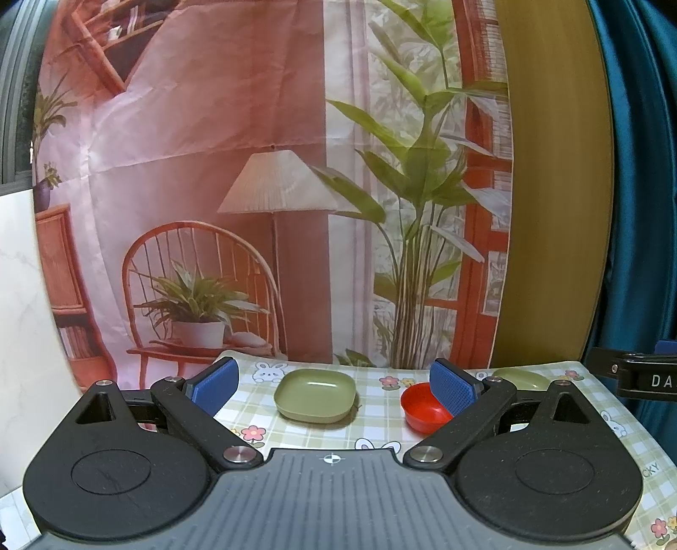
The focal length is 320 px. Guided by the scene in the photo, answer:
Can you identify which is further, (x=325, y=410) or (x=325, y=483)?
(x=325, y=410)

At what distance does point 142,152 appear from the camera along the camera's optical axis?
55.8cm

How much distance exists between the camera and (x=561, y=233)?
0.60 meters

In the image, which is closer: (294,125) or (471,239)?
(294,125)

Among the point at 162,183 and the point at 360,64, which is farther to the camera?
the point at 162,183

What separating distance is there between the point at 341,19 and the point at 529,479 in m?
0.71

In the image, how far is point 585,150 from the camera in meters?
0.52

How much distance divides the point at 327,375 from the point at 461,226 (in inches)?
16.23

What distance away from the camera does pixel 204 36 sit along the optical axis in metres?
0.47

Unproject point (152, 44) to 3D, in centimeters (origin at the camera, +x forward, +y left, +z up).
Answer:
(46.7, 40.5, 53.9)

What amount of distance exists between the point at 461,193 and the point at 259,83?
0.46 m

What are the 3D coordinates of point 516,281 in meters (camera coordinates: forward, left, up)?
(0.659, -0.437, 0.004)

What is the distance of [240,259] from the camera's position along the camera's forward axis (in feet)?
2.15

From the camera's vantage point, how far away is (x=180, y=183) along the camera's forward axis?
1.926 ft

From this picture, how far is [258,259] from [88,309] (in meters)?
0.54

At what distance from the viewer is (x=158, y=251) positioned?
25.38 inches

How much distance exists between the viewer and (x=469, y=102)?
1.694 feet

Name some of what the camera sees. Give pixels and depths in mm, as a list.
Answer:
- printed backdrop [271,191]: 596 mm
- red bowl [423,408]: 530 mm
- square green plate [315,394]: 588 mm
- checked tablecloth [381,427]: 505 mm
